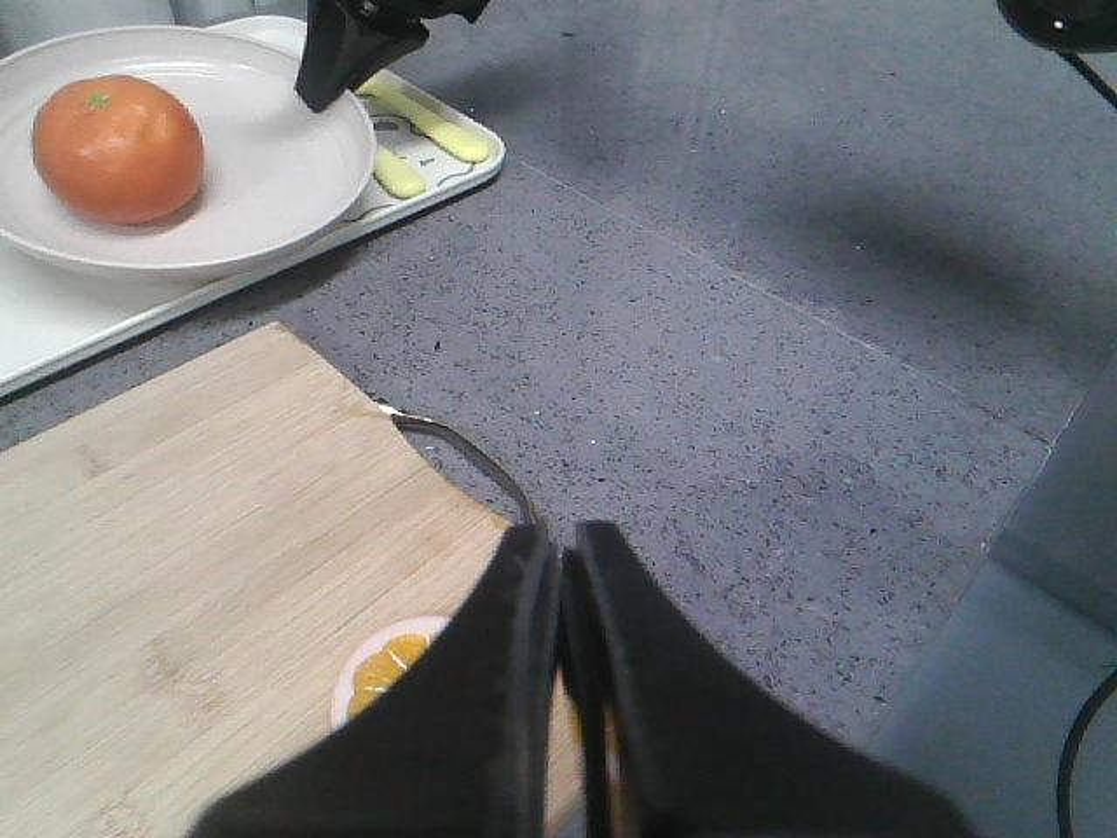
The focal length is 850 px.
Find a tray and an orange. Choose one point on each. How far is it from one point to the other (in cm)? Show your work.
Tray: pixel (60, 315), depth: about 40.2 cm
Orange: pixel (114, 138), depth: about 41.5 cm
Gap in the image plane: about 8.8 cm
Depth gap = 41.5 - 40.2 = 1.3 cm
Total distance = sqrt(gap in the image plane^2 + depth gap^2) = sqrt(8.8^2 + 1.3^2) = 8.9 cm
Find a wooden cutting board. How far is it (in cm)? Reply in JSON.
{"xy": [215, 531], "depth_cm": 31.0}
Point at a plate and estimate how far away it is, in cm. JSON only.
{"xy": [288, 166], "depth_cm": 50.9}
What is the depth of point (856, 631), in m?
0.317
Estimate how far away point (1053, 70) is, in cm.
69.3
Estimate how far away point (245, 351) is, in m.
0.377
